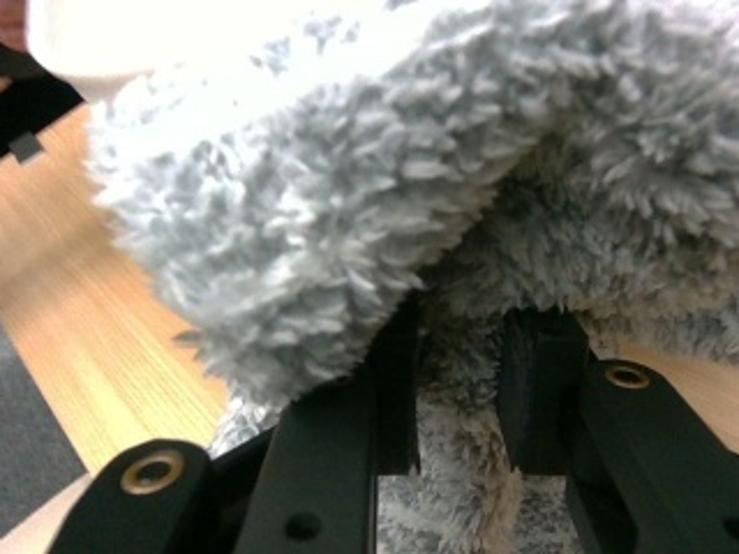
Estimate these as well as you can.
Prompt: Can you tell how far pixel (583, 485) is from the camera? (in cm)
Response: About 7.0 centimeters

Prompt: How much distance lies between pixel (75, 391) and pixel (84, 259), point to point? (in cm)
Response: About 9.5 centimeters

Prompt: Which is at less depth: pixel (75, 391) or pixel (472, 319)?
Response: Pixel (472, 319)

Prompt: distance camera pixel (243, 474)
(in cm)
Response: About 7.1 centimeters

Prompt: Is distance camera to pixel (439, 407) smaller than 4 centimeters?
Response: No

